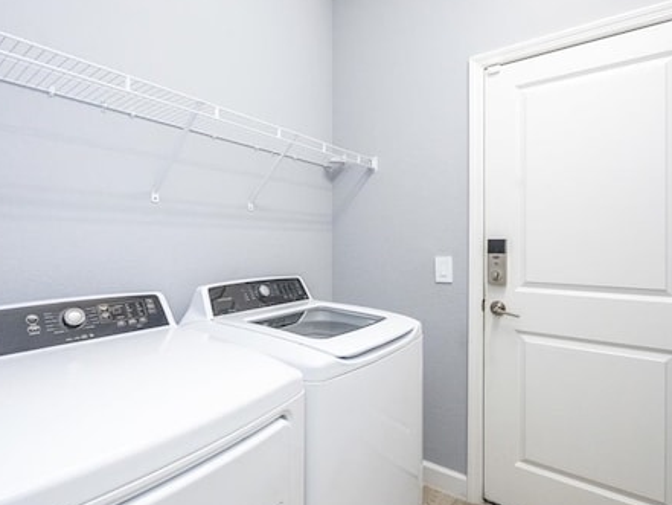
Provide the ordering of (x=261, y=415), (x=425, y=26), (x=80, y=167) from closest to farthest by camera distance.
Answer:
1. (x=261, y=415)
2. (x=80, y=167)
3. (x=425, y=26)

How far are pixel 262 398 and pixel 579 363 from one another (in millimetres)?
1570

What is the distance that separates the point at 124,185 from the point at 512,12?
77.1 inches

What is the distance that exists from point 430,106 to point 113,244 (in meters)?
1.73

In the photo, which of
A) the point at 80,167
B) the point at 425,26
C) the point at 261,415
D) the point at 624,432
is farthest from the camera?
the point at 425,26

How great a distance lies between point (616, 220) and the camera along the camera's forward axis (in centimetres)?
169

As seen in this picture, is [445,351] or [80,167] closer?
[80,167]

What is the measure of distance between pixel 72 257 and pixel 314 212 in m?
1.36

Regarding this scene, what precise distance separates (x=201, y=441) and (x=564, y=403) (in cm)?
174

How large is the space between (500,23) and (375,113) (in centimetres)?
77

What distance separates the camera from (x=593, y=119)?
5.63ft

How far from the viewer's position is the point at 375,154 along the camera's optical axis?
2.32 meters

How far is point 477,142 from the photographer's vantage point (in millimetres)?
1968

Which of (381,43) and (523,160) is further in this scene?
(381,43)

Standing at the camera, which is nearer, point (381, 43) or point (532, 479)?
point (532, 479)

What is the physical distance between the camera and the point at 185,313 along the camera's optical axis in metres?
1.60

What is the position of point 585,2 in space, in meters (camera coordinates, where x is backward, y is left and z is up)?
(-1.70, -1.10, 1.11)

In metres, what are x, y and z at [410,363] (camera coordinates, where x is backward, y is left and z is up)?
(-1.41, -0.26, -0.40)

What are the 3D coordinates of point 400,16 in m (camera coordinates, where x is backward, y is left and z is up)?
(-2.20, -0.36, 1.38)

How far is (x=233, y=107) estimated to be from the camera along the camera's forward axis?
1799 mm

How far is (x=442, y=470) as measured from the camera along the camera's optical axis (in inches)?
84.0

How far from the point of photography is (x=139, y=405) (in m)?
0.73

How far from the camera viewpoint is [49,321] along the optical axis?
43.4 inches
